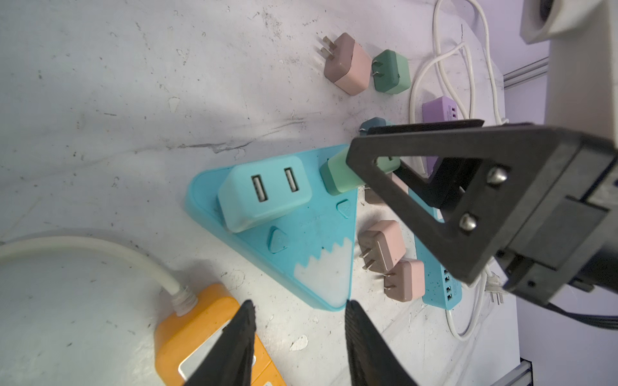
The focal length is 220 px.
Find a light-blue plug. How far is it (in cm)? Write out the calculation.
Location: (265, 188)
Endpoints: (220, 205), (305, 174)
Apparent size = √((305 - 220)² + (205 - 174)²) = 90 px
Physical size ≈ 4.6 cm
Distance = focal length · physical size / apparent size = 220 · 4.6 / 90 = 11.2 cm
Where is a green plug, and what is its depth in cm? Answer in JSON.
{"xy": [389, 65], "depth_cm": 26.8}
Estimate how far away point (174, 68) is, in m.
0.159
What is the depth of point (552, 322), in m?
0.524
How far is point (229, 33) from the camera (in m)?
0.184
